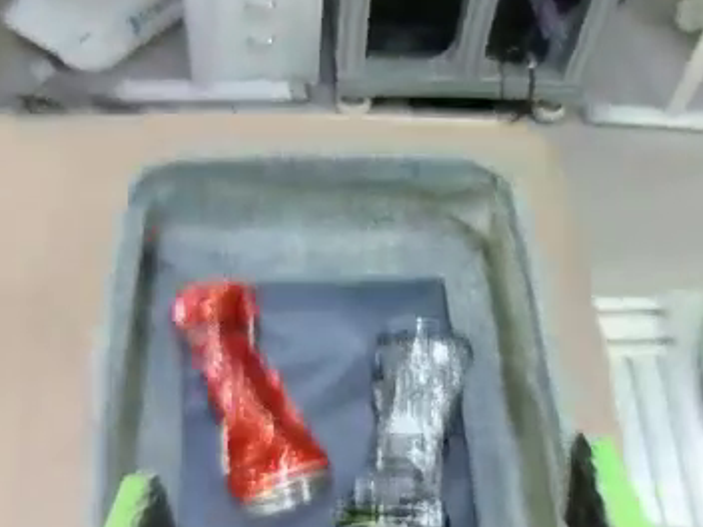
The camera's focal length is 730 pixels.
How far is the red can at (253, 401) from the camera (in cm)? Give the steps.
Real size: about 12.6 cm
Opposite edges: (213, 282), (289, 507)
Size in the image = sqrt((289 - 213)^2 + (507 - 282)^2) = 237 px
Distance = focal length * real size / size in the image = 730 * 12.6 / 237 = 38.8 cm
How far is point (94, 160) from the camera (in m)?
0.499
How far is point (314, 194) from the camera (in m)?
0.430
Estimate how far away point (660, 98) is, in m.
1.815
